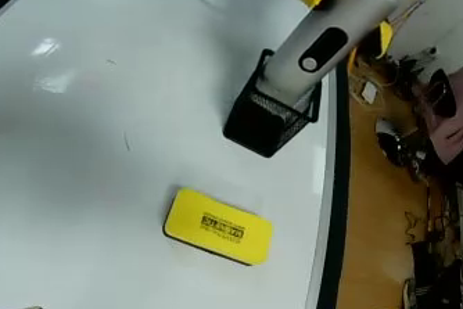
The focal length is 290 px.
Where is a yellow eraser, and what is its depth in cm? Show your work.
Position in the image: (200, 222)
Edges: (171, 209), (268, 248)
Span in pixels = √((268 - 171)² + (248 - 209)²) = 105 px
True span ≈ 10.9 cm
Depth = focal length × true span / span in pixels = 290 × 10.9 / 105 = 30.1 cm
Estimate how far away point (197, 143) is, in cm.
34.4
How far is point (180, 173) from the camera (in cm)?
32.4
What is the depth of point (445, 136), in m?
1.175
